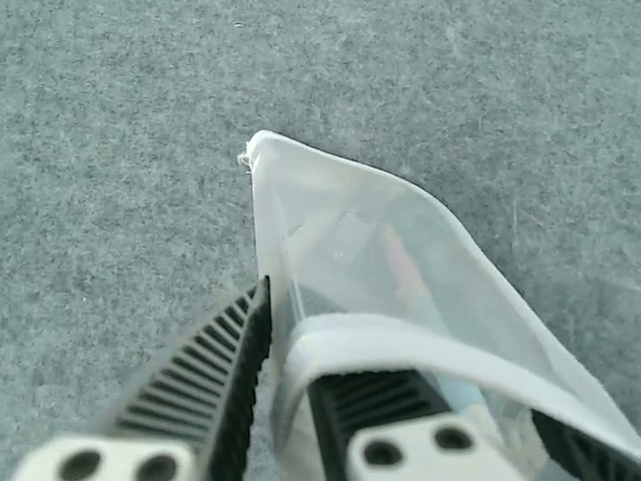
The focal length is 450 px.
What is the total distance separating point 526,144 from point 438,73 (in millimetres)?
77

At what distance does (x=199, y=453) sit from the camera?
0.074 m

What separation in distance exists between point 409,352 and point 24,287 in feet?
0.854

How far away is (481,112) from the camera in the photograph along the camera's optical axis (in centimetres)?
30.7

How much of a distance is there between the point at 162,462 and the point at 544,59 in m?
0.348

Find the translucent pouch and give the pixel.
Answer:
(401, 250)

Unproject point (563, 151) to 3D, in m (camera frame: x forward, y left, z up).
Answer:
(0.301, -0.162, 0.061)

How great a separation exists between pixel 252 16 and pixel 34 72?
151mm

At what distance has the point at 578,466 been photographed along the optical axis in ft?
0.287

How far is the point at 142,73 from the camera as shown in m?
0.305

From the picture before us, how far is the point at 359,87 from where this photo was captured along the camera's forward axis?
0.310 m

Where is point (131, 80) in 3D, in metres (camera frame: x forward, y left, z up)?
(0.304, 0.126, 0.109)

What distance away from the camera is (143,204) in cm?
28.3

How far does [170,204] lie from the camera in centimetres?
28.4

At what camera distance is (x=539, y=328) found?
270 mm
